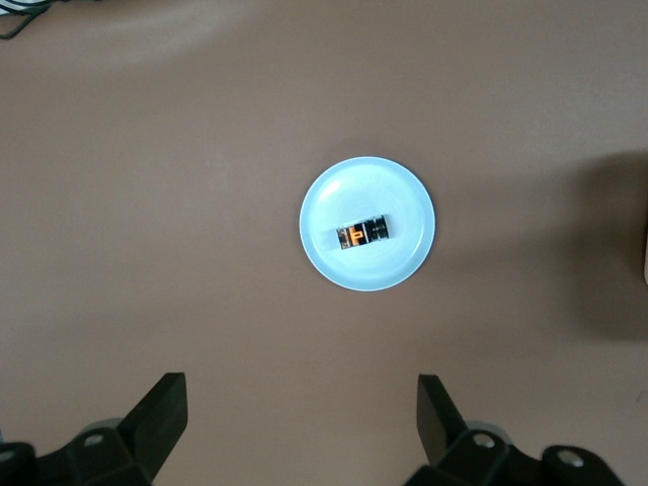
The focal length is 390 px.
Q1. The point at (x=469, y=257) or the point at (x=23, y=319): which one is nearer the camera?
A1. The point at (x=469, y=257).

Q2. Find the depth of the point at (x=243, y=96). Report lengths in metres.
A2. 0.553 metres.

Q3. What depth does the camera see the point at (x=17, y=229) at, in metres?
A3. 0.628 metres.

